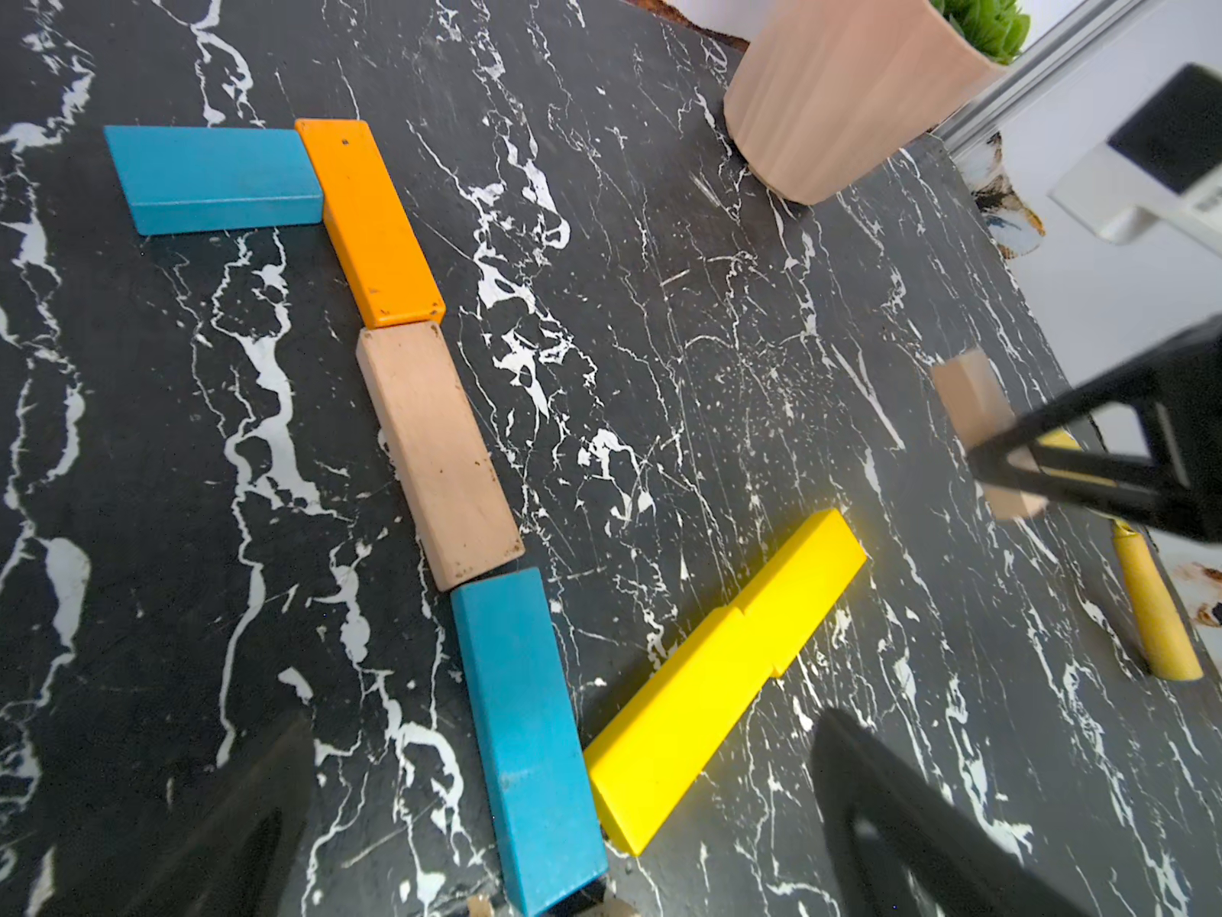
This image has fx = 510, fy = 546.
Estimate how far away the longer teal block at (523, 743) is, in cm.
16.3
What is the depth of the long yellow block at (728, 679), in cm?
19.3
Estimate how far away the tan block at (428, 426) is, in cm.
17.2
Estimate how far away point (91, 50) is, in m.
0.19
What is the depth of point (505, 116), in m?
0.27
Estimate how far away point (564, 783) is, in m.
0.16
